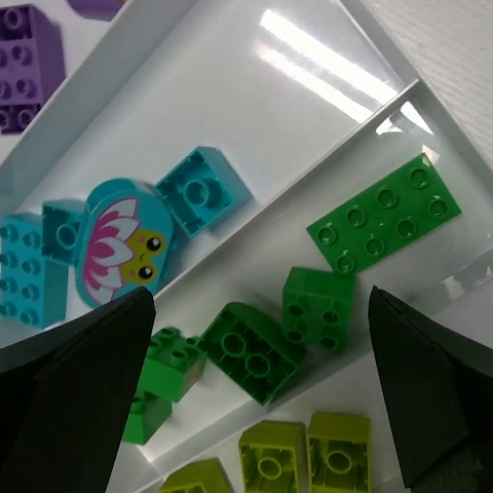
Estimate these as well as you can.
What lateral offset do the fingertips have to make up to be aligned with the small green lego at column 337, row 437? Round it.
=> Estimate: 4 cm to the right.
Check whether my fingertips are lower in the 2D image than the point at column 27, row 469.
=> No.
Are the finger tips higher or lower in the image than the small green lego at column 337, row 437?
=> In the image, the finger tips appear higher than the small green lego at column 337, row 437.
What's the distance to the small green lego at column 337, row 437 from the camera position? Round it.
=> I'd say 20 cm.
